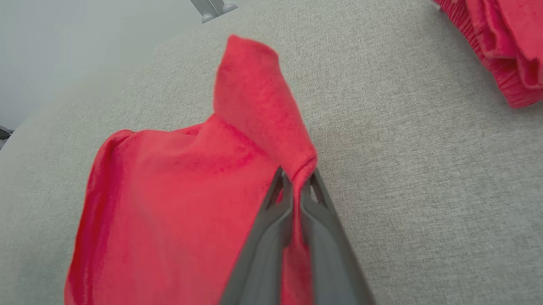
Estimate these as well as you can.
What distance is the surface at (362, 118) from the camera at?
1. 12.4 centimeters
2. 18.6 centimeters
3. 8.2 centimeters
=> 2. 18.6 centimeters
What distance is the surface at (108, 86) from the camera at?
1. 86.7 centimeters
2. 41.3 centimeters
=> 2. 41.3 centimeters
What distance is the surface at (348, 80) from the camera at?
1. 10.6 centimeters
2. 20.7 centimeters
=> 2. 20.7 centimeters
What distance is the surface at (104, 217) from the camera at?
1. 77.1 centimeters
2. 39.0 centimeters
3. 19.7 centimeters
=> 3. 19.7 centimeters
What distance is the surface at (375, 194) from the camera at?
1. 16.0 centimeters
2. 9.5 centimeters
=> 1. 16.0 centimeters
